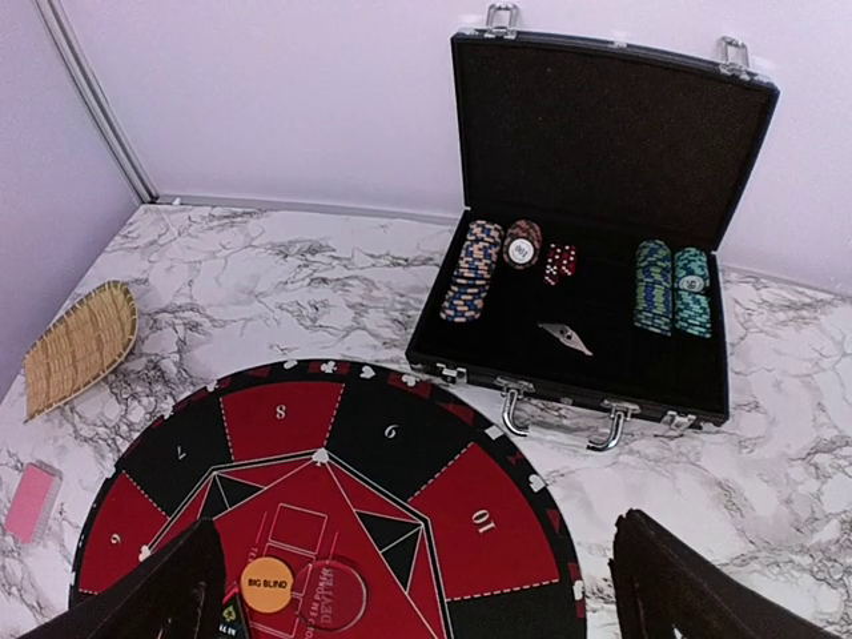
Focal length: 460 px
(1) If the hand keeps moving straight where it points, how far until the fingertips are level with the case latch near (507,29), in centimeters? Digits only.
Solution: 35.8
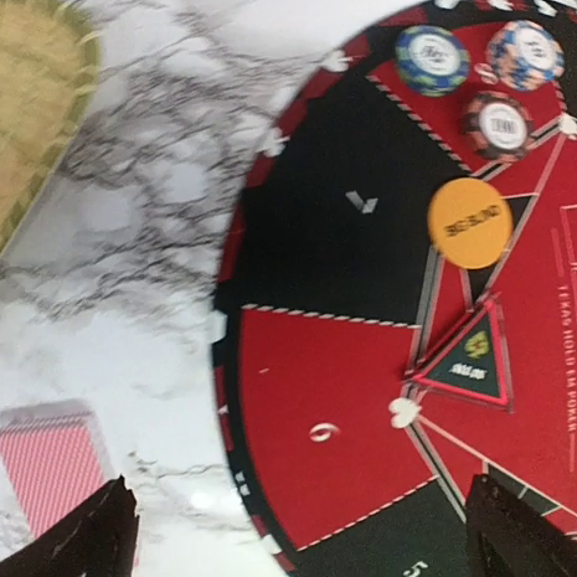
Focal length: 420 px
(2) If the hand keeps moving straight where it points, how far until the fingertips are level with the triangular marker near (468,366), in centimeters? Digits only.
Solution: 10.8
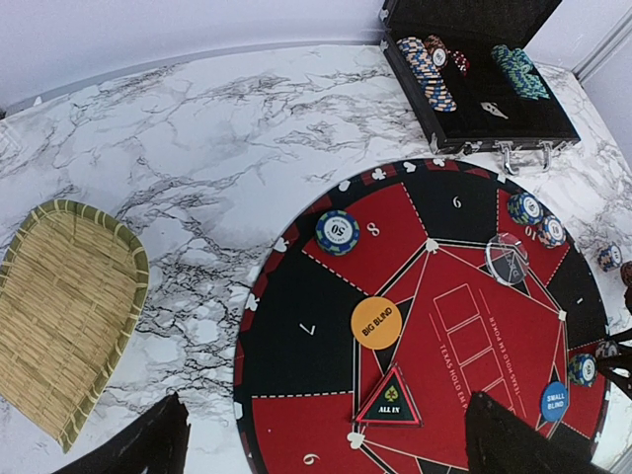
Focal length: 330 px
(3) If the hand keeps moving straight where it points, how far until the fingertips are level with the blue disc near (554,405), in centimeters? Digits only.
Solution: 12.5
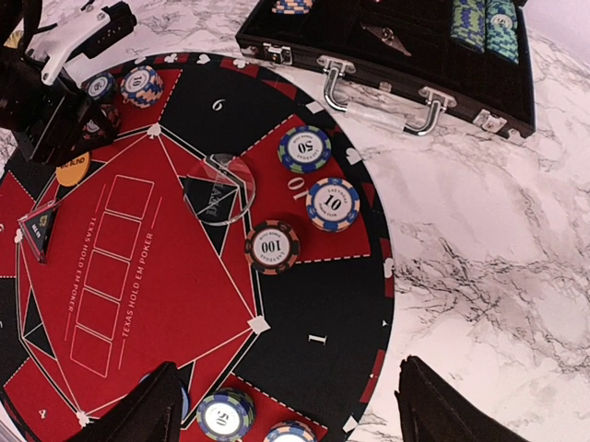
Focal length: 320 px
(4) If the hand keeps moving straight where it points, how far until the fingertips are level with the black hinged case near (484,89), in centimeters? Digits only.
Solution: 21.3
